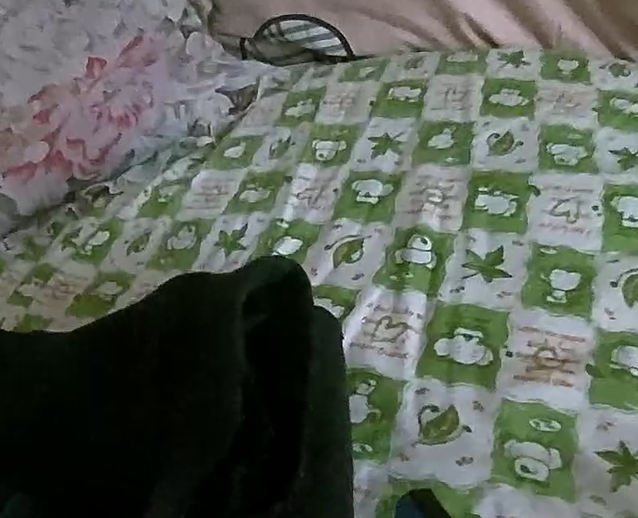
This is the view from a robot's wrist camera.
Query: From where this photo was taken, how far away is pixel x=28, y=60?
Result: Looks like 40.8 centimeters.
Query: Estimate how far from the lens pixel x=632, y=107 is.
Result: 31.7 centimeters, roughly.
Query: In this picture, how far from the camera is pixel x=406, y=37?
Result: Estimated at 42.4 centimeters.
